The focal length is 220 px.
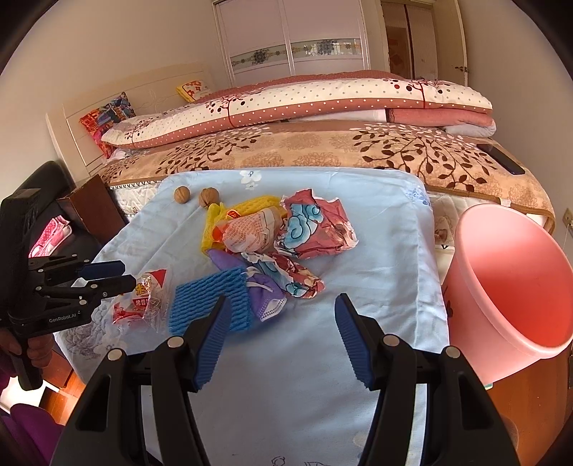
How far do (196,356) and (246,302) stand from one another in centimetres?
10.6

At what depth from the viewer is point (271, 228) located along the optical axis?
0.759 feet

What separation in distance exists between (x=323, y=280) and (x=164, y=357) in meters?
0.173

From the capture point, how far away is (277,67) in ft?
6.619

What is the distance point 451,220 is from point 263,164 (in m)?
0.442

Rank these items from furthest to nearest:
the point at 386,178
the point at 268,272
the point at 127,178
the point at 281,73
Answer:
the point at 281,73
the point at 127,178
the point at 386,178
the point at 268,272

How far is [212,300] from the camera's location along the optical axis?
18.2cm

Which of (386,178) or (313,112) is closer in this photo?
(386,178)

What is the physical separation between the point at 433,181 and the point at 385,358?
404mm

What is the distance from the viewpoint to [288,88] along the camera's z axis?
1.826ft

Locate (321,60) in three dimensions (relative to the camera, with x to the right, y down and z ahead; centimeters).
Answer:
(41.1, -203.7, 181.3)

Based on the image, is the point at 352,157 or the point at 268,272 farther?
the point at 352,157

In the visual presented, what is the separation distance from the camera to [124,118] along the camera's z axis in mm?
1000

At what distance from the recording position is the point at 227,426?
0.119m

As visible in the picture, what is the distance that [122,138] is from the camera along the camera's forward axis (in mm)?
840

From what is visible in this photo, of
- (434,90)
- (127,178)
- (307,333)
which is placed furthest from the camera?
(127,178)

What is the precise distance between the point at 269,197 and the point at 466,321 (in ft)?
0.821

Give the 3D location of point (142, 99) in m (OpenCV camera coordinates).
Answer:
(-1.104, -1.123, 1.175)

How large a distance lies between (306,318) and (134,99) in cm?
186.9

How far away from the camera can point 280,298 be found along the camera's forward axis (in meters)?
0.188

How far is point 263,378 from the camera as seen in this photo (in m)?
0.150

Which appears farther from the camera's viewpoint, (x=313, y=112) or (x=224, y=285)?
(x=313, y=112)

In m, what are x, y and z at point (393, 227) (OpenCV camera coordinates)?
(0.133, -0.019, 0.246)
